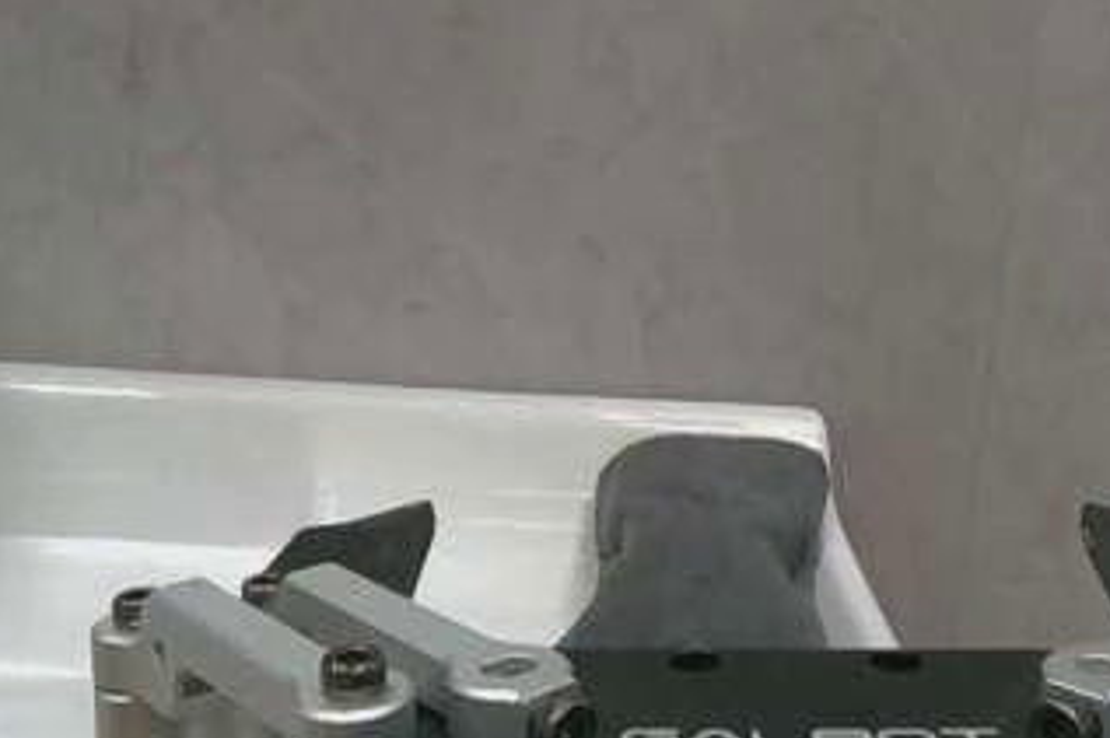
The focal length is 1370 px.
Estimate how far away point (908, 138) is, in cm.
59.7
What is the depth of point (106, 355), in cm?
57.6
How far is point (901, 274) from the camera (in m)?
0.610
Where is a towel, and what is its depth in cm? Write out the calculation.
Position in the image: (705, 540)
Edges: (593, 542), (821, 542)
Apparent size = 821 - 593 = 228 px
True size ≈ 8.6 cm
Depth = focal length · true size / apparent size = 1370 · 8.6 / 228 = 51.7 cm
